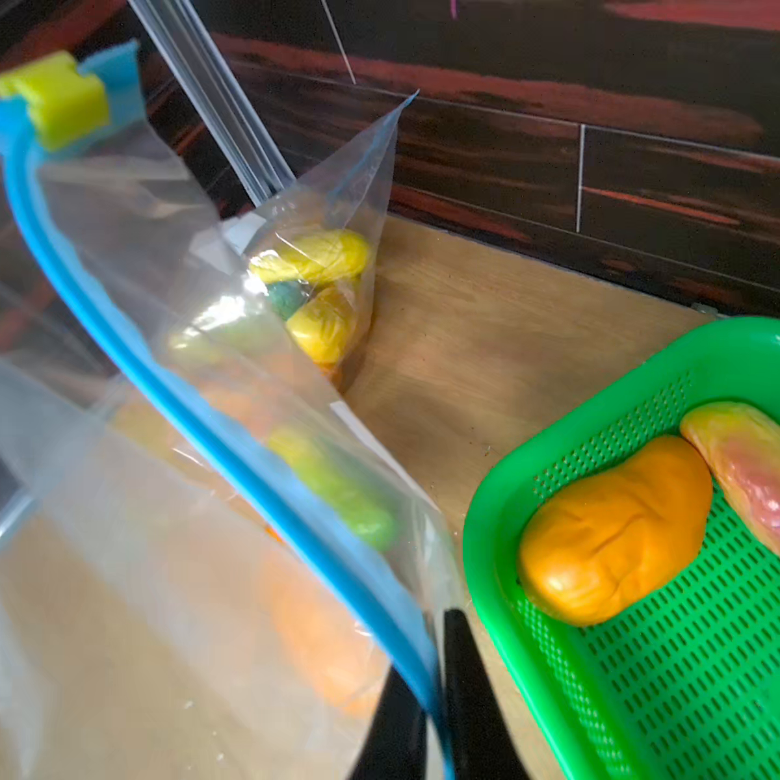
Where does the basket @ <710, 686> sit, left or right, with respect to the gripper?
Right
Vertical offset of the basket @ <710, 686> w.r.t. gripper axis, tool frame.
Down by 7.6 in
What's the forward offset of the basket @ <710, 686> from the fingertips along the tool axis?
4.2 in
